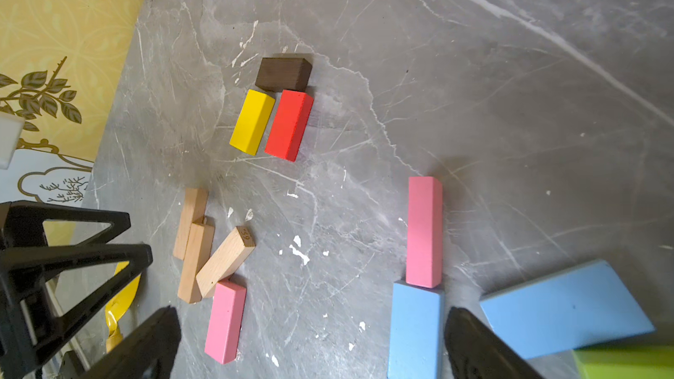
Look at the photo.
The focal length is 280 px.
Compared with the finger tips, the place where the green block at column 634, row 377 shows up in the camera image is lower.
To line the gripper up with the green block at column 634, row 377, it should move 0.13 meters right and 0.04 meters down.
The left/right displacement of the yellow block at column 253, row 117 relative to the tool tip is 0.06 meters left.
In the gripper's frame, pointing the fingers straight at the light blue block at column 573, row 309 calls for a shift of 0.13 meters right and 0.03 meters down.
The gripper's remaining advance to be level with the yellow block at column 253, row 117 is 0.22 meters.
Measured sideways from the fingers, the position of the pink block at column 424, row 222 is 0.07 meters right.
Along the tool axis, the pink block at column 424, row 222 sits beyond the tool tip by 0.08 meters.
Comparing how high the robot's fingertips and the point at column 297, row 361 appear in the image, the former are higher.
